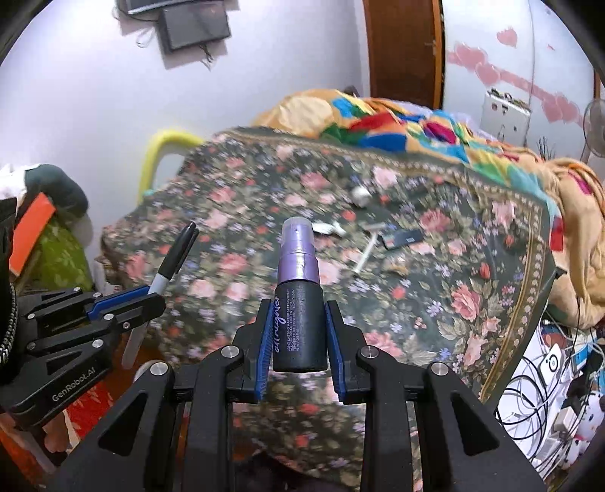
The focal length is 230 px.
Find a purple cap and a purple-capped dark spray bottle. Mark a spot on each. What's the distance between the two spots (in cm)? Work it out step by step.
Purple cap: at (299, 263), depth ≈ 11.6 cm
Purple-capped dark spray bottle: at (299, 313), depth ≈ 10.0 cm
Gap in the image plane ≈ 2.1 cm
Depth gap = 11.6 − 10.0 = 1.6 cm
Total distance = √(gap in the image plane² + depth gap²) = √(2.1² + 1.6²) = 2.6 cm
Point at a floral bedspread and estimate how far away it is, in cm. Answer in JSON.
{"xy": [461, 298], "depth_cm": 28.1}
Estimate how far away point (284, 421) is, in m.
0.246
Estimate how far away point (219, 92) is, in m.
1.123
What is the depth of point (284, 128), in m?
0.665
